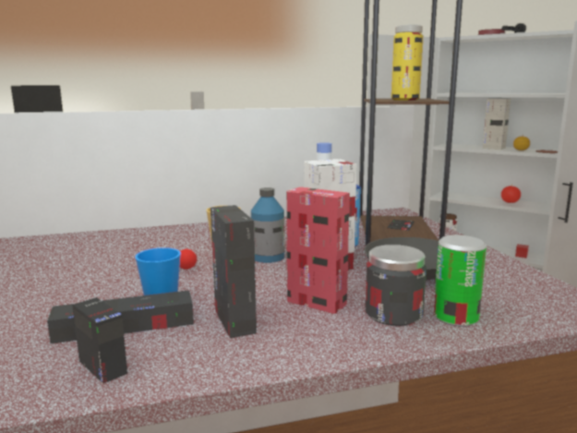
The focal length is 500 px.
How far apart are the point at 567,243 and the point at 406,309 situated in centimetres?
137.7

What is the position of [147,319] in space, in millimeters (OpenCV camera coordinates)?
(-202, 148, 719)

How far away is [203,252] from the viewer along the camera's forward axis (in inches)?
41.77

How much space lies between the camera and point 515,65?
2136 millimetres

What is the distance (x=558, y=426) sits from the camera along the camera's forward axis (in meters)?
1.484

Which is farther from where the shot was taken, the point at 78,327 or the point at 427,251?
the point at 427,251

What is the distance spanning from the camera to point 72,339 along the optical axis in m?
0.695

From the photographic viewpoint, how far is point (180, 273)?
942mm

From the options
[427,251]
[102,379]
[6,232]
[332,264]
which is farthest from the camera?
[6,232]

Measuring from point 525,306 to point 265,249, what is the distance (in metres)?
0.471

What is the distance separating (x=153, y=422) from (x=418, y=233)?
0.779 metres

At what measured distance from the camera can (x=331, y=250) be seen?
0.749 meters

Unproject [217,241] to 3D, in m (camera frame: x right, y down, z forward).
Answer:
(-0.101, 0.036, 0.716)

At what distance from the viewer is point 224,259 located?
0.680 metres

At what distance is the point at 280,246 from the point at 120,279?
1.008 ft

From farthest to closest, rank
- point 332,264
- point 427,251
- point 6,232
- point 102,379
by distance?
point 6,232
point 427,251
point 332,264
point 102,379

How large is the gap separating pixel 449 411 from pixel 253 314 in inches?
44.04

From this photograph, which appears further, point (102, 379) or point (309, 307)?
point (309, 307)

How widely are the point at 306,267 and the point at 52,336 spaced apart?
1.228 feet

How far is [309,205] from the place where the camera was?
75.3cm

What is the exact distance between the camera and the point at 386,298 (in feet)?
2.364

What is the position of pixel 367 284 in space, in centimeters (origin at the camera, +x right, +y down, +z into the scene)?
(11.9, 10.2, 74.7)

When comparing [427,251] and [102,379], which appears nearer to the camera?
[102,379]
